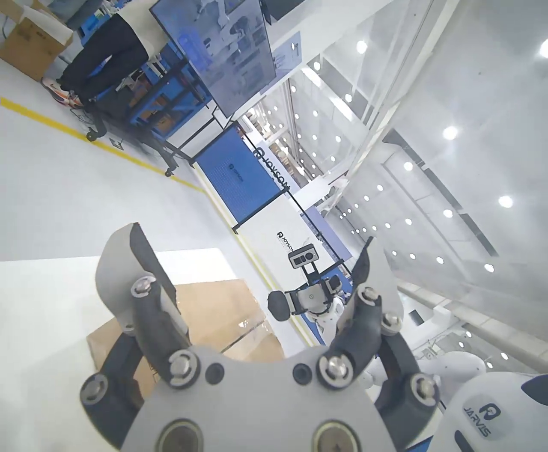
[request] Give me the depth of the box at (213, 308). Report lengths in feet.
[reply] 1.2
[request] The spot at (415, 318) further away than the spot at (269, 76)?
[reply] yes
[request] Would you say the spot at (181, 213) sits under 5 ft away from the camera?
[reply] no
[request] Is the spot at (74, 141) nearer the camera than the spot at (136, 134), or is it the reverse?
[reply] spot at (74, 141)
[request] which one closer to camera, the spot at (198, 168) or the spot at (462, 331)?
[reply] spot at (198, 168)
